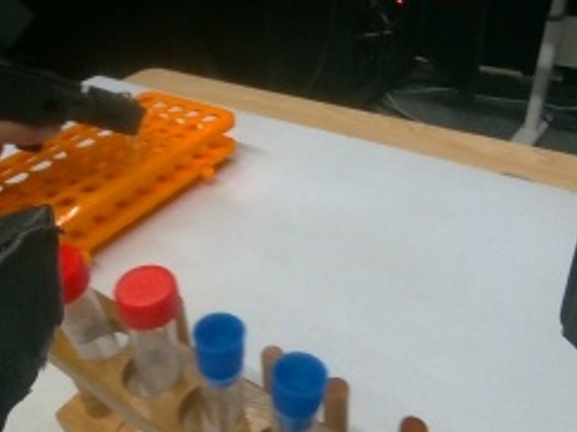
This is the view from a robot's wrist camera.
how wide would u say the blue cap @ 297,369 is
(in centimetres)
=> 1.4 centimetres
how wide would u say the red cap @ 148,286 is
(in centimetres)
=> 2.0 centimetres
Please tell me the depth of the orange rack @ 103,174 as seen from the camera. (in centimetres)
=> 40.5 centimetres
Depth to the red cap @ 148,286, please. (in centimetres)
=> 16.9 centimetres
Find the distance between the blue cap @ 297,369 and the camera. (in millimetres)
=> 150 millimetres
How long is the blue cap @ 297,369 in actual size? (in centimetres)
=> 2.2 centimetres
